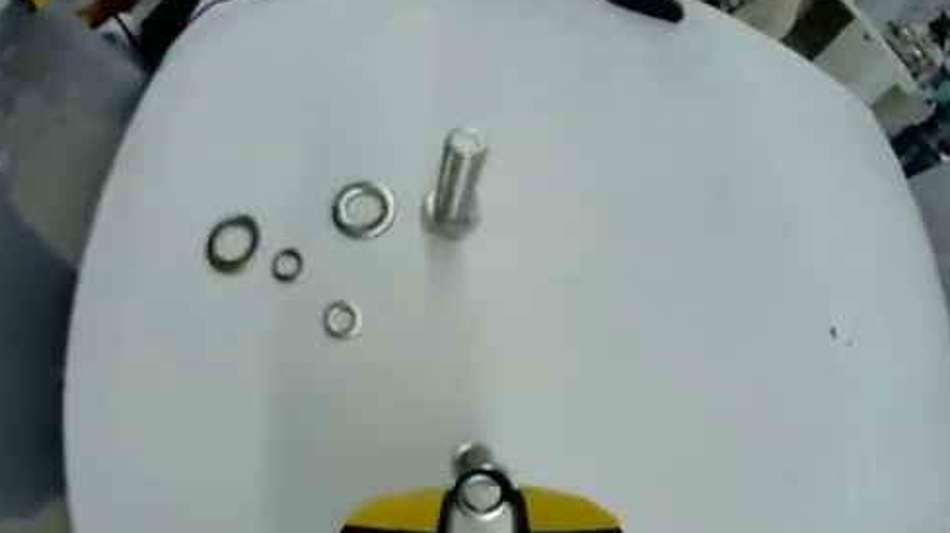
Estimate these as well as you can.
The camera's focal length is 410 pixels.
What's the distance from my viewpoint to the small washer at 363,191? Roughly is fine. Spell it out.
twenty-two centimetres
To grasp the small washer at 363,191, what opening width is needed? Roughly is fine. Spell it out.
four centimetres
